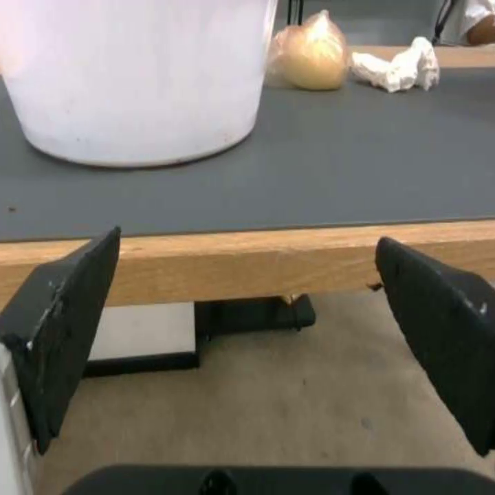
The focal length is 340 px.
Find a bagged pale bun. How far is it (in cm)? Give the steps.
Position in the image: (311, 62)
Edge pixels: (280, 50), (346, 50)
Size in the image = 346 - 280 = 66 px
Physical size ~ 7.7 cm
Depth = focal length * physical size / size in the image = 340 * 7.7 / 66 = 39.7 cm
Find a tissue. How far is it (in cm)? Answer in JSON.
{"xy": [412, 67], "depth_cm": 39.6}
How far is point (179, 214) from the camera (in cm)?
18.2
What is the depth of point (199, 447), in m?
0.925
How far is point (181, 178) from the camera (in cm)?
21.3
